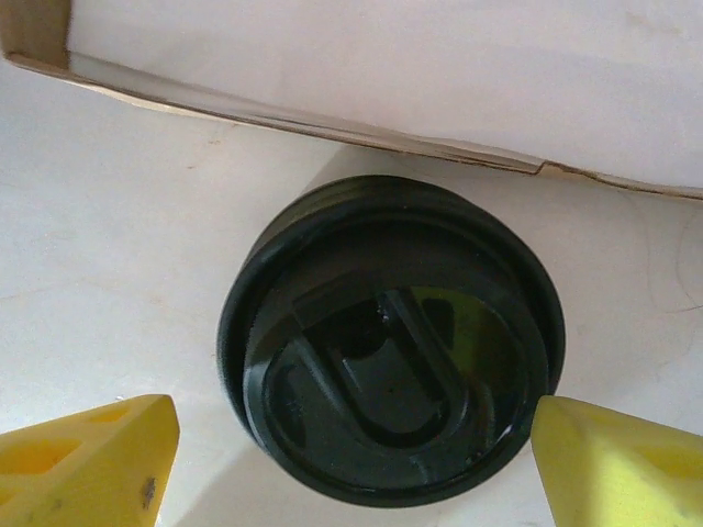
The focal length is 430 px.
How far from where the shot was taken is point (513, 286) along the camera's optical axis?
10.9cm

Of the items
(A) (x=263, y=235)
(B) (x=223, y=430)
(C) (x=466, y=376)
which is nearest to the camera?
(C) (x=466, y=376)

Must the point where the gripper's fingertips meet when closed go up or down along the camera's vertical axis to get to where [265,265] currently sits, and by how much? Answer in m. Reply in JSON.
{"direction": "up", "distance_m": 0.033}

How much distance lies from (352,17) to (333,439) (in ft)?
0.36

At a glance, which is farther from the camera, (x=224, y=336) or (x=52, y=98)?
(x=52, y=98)

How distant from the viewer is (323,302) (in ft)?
0.33

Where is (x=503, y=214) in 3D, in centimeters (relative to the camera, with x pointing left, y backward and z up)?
(-5.3, -14.9, 1.7)

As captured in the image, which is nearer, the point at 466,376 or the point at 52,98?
the point at 466,376

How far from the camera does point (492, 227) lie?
109 millimetres

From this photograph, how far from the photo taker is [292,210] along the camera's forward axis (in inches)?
5.28

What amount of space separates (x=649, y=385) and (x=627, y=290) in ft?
0.13

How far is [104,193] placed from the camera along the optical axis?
15.2cm

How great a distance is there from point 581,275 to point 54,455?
15.7cm

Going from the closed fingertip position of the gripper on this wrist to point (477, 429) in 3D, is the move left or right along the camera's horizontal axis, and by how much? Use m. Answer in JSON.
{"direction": "right", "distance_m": 0.032}

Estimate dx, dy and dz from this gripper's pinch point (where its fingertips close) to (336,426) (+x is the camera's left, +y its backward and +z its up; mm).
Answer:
(5, -17, -9)

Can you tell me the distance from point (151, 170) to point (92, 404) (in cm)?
9.4

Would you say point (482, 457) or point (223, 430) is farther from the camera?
point (223, 430)

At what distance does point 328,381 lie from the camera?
0.348ft

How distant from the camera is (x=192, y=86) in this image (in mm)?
112

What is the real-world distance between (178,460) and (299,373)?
0.10 meters

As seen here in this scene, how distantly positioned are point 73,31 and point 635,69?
143 mm

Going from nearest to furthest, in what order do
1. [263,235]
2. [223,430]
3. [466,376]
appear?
[466,376]
[263,235]
[223,430]

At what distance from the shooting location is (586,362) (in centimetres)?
15.8

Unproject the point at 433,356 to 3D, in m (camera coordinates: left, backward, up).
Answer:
(-0.020, -0.104, -0.022)

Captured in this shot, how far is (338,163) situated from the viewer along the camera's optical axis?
0.15 metres

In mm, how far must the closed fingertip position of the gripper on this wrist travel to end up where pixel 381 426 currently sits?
18

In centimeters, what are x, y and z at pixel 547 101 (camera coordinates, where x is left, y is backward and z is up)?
(-5.0, -10.9, 4.1)
